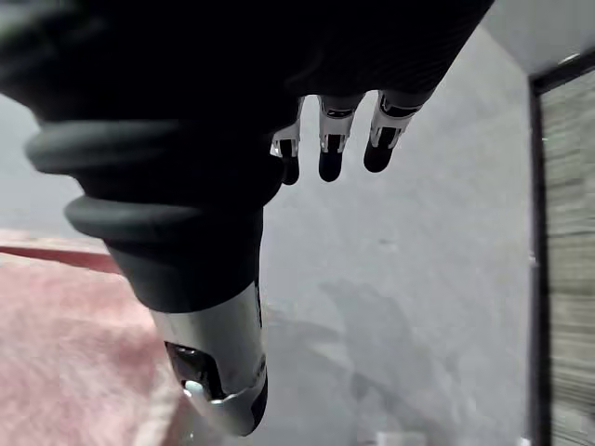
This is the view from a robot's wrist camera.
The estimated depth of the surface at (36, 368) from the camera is 184 millimeters.
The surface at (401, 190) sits 369 millimeters from the camera.
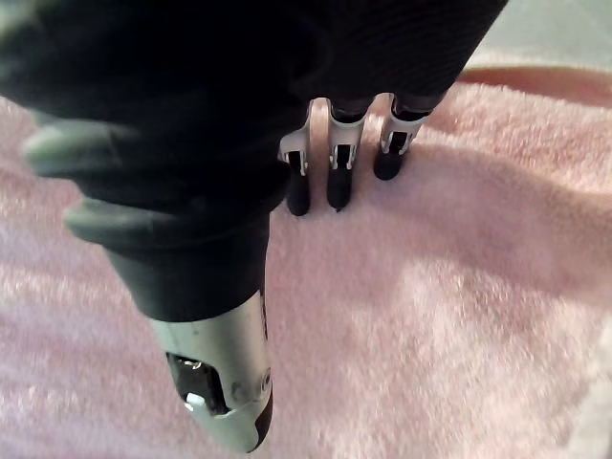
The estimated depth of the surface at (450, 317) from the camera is 155 millimeters.
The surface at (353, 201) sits 170 millimeters from the camera.
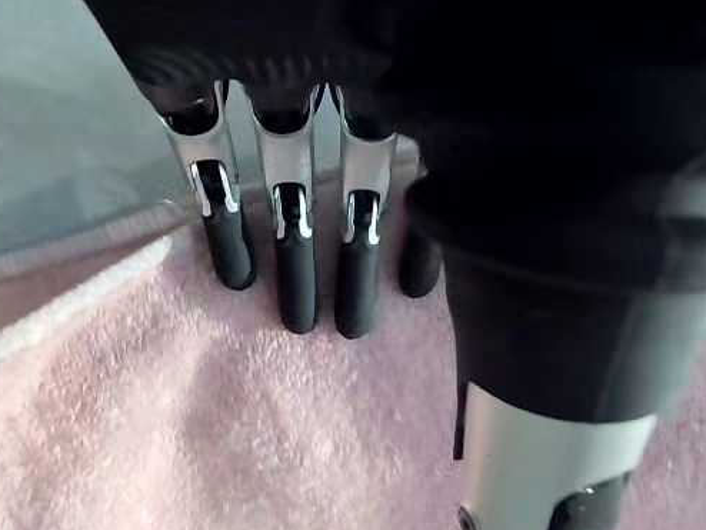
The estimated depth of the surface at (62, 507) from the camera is 135 millimeters.
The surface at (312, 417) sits 139 millimeters from the camera.
